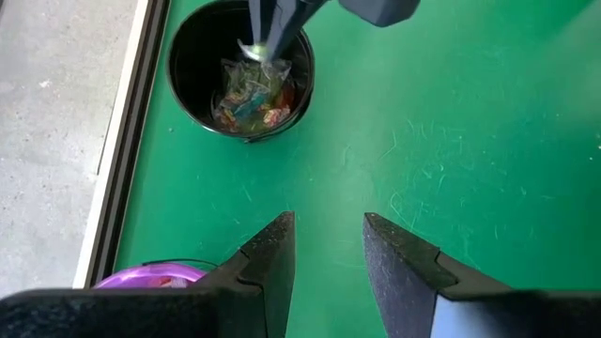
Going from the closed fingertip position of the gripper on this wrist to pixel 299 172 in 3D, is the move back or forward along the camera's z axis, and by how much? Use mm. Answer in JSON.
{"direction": "forward", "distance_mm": 298}

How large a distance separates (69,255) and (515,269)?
1396 mm

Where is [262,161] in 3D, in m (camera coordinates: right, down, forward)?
(-0.054, -0.015, 0.407)

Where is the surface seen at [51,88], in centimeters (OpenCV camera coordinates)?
(-101.5, -33.7, 121.2)

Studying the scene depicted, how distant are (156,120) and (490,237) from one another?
1.572ft

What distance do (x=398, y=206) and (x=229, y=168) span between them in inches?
9.12

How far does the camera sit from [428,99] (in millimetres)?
431

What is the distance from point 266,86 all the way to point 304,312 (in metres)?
0.28

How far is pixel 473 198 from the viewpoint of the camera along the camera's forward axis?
41.8cm

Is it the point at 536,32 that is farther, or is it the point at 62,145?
the point at 62,145

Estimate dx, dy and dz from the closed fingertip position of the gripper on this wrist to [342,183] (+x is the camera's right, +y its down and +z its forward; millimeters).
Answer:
(42, -4, 300)

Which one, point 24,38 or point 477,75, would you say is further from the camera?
point 24,38

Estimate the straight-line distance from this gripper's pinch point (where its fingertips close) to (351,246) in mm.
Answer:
306

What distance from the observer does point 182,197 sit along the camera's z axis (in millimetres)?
395

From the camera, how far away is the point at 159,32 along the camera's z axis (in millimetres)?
413

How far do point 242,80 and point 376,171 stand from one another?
0.693 feet

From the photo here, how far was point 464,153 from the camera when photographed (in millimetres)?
425

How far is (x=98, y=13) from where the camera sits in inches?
49.46

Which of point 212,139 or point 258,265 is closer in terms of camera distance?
point 258,265

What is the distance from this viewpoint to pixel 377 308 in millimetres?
392

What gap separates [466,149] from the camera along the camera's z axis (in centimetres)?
42.6

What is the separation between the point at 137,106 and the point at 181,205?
140mm

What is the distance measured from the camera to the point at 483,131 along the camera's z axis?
1.413 feet

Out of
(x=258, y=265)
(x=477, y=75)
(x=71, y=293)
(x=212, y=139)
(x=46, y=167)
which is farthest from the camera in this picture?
(x=46, y=167)

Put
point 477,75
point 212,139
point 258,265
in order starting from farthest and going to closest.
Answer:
1. point 477,75
2. point 212,139
3. point 258,265

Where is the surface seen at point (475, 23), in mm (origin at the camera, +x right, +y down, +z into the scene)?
(258, -222, 451)

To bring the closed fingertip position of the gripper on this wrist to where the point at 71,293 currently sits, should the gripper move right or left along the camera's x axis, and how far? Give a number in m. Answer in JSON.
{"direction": "left", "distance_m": 0.037}
